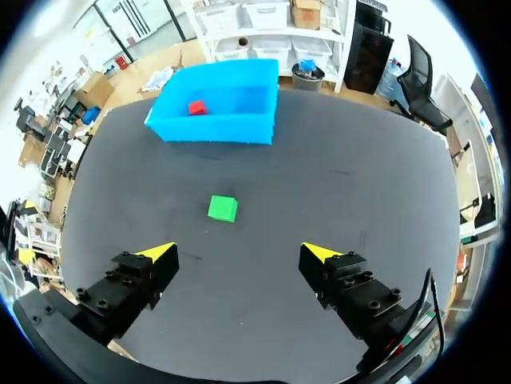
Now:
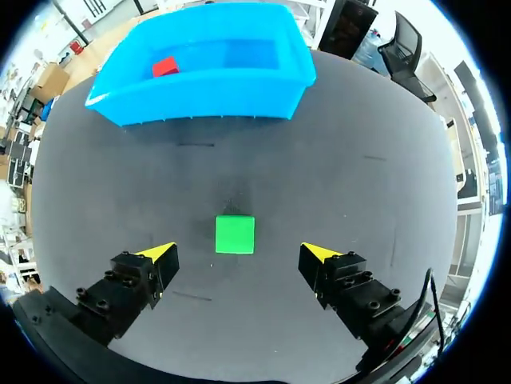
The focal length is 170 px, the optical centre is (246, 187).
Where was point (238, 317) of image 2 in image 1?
[217, 277]
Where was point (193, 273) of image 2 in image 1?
[195, 236]
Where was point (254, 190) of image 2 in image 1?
[241, 187]
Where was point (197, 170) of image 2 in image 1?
[210, 173]
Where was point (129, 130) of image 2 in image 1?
[170, 144]
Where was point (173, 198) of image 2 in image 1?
[193, 188]
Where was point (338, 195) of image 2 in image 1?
[300, 196]
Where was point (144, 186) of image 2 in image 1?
[176, 180]
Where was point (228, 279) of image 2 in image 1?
[216, 244]
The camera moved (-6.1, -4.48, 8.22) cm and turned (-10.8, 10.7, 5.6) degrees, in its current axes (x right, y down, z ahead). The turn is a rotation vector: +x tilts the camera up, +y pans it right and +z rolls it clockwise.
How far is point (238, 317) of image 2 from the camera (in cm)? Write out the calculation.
Match in image 1: (217, 277)
Lens distortion: too large to triangulate
Estimated depth ≈ 13.6 cm
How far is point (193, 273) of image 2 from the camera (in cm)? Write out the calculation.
Match in image 1: (195, 236)
Lens distortion: too large to triangulate
Estimated depth ≈ 14.3 cm
